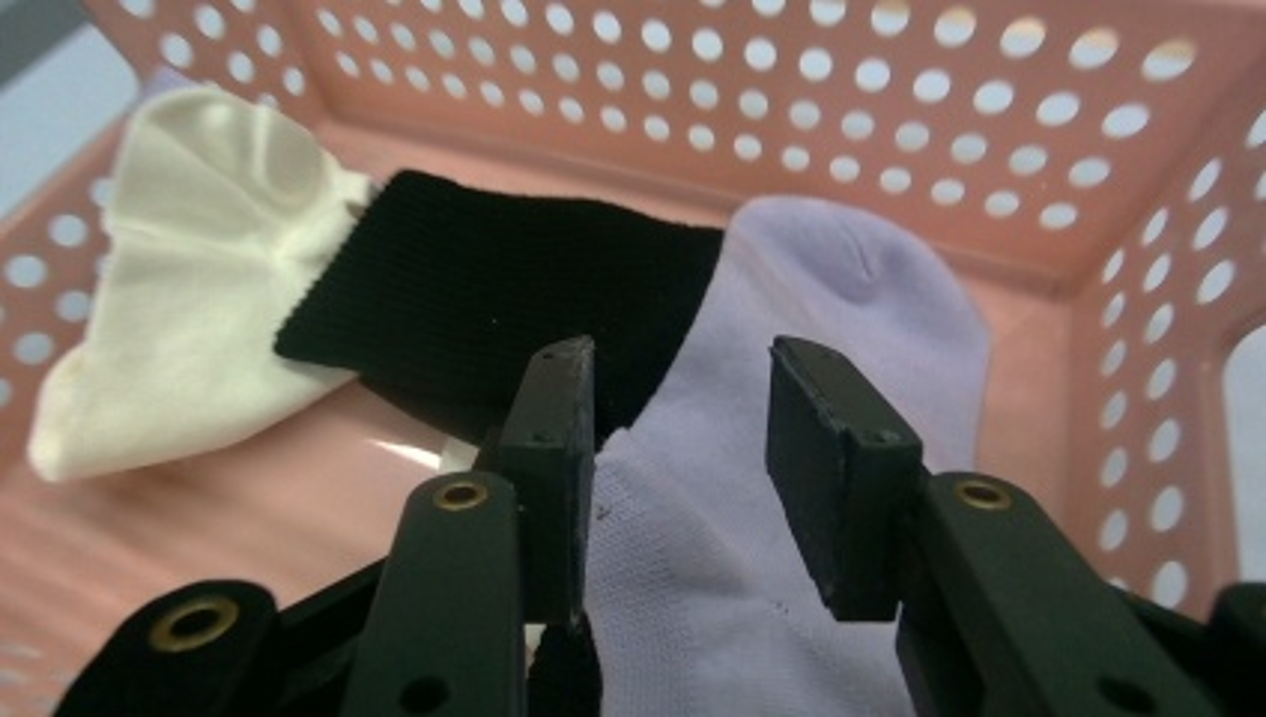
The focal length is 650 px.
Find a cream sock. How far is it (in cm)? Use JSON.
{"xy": [180, 321], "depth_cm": 16.0}
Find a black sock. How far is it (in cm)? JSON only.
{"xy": [494, 306], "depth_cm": 17.0}
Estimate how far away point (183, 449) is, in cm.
15.7
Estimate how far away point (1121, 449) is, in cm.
14.3
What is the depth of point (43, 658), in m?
0.16
